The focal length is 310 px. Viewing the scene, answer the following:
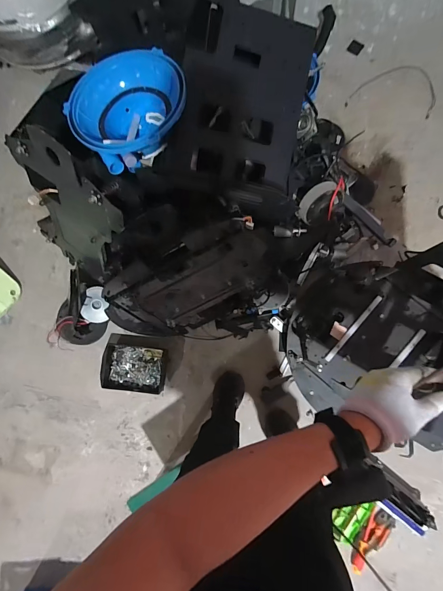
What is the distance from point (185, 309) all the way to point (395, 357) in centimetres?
74.2

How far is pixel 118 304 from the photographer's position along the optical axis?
0.921 meters

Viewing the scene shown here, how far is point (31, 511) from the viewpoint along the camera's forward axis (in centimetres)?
124.9

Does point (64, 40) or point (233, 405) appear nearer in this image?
point (233, 405)

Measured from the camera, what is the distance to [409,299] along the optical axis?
3.587ft

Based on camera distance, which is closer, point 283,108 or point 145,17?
point 283,108

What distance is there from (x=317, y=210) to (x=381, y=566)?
1.239 m

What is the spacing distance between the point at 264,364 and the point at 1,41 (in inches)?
71.57

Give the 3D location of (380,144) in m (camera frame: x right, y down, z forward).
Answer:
(0.645, -0.612, 1.262)

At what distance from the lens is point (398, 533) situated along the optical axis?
109.3cm

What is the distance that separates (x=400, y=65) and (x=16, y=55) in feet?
5.593

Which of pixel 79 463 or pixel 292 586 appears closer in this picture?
pixel 292 586

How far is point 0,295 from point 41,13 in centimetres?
118.2

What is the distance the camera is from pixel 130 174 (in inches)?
31.28

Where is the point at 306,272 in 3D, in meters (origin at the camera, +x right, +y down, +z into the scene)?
(0.335, -0.092, 1.227)

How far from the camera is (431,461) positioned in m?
1.113

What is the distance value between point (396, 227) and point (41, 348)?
150.7cm

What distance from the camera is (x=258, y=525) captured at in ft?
0.959

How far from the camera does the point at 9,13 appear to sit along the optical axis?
1.263 meters

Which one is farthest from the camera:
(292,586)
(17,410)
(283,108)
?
(17,410)

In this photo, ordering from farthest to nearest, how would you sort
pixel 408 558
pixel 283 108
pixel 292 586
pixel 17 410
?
pixel 17 410 → pixel 408 558 → pixel 283 108 → pixel 292 586

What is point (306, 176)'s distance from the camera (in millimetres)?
1110

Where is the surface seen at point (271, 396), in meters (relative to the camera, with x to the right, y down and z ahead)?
(0.191, 0.391, 1.203)
